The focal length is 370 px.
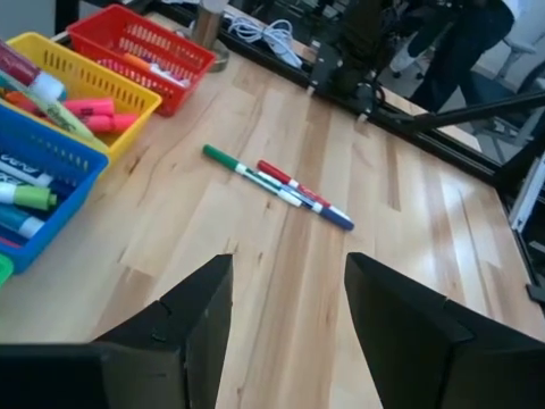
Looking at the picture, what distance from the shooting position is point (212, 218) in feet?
1.27

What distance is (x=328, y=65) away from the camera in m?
0.72

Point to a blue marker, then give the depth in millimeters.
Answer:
[330,213], 459 millimeters

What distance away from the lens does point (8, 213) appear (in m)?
0.28

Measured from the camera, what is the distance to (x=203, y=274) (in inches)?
3.46

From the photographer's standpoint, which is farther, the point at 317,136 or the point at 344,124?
the point at 344,124

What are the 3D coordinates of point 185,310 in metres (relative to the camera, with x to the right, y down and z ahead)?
(-0.017, 0.020, 0.069)

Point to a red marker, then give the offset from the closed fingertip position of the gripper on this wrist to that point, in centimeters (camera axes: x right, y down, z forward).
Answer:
[285, 180], offset (1.0, -5.1, 35.6)

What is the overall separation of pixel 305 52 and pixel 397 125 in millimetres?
242

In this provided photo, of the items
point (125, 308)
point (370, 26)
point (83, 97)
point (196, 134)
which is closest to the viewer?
point (125, 308)

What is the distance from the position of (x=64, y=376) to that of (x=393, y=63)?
67.8cm

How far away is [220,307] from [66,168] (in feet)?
0.96

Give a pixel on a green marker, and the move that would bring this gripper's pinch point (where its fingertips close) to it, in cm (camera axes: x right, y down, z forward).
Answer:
[240, 169], offset (-4.6, -6.2, 33.8)

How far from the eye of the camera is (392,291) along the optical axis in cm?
8.0

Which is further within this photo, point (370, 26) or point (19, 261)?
point (370, 26)

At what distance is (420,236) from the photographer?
0.52m

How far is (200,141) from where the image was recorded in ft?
1.51

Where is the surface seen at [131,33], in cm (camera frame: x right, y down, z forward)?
(-19.4, -23.4, 49.6)

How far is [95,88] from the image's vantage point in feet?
1.29

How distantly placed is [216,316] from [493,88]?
8.646 feet
